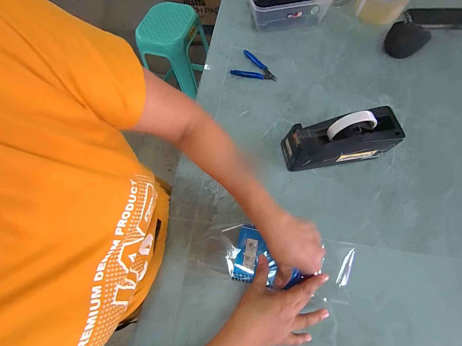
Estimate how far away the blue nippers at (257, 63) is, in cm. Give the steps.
Endpoints: (230, 70), (276, 79)
True size ≈ 12.9 cm
Apparent size = √((276 − 230)² + (79 − 70)²) = 47 px
Focal length ≈ 210 px
Depth = focal length × true size / apparent size = 210 × 12.9 / 47 = 57.6 cm
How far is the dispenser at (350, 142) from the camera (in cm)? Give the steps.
Endpoints: (282, 152), (401, 127)
True size ≈ 24.5 cm
Apparent size = √((401 − 282)² + (152 − 127)²) = 122 px
Depth = focal length × true size / apparent size = 210 × 24.5 / 122 = 42.2 cm
